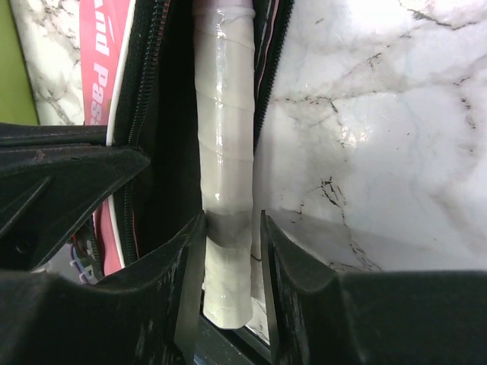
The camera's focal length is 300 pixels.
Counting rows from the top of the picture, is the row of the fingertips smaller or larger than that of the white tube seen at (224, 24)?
Larger.

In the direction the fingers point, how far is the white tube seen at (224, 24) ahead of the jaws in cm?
4.2 cm.

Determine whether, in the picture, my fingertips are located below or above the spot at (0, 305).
Above.

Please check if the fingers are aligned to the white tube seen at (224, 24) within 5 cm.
No.

